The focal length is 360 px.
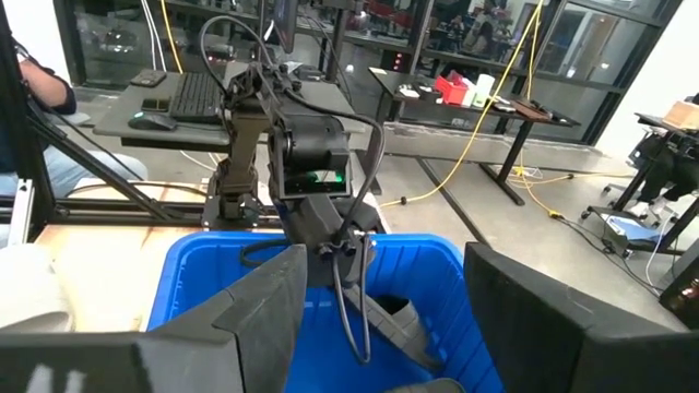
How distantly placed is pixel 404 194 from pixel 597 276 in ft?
5.078

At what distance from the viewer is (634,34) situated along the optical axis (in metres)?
4.309

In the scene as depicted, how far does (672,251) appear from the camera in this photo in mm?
2841

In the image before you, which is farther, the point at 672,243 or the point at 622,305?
the point at 672,243

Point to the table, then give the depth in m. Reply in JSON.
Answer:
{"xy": [174, 98], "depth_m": 1.202}

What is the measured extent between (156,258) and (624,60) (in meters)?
5.676

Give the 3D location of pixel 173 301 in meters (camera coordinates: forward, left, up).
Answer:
(0.408, 0.212, -0.121)

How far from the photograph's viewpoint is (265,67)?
497mm

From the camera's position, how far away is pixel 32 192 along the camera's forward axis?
2.197 ft

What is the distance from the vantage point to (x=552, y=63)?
431.3 centimetres

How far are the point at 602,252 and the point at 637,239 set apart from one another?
0.270 metres

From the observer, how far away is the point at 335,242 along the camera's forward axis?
1.207 ft

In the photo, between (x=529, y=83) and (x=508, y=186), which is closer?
(x=508, y=186)

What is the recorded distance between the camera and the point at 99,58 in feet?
11.227

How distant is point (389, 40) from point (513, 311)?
3.977m

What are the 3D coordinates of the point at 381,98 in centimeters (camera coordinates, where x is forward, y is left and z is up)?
(275.0, -19.6, 76.0)

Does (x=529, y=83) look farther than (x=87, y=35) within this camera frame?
Yes

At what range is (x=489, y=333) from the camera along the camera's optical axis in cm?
9.0
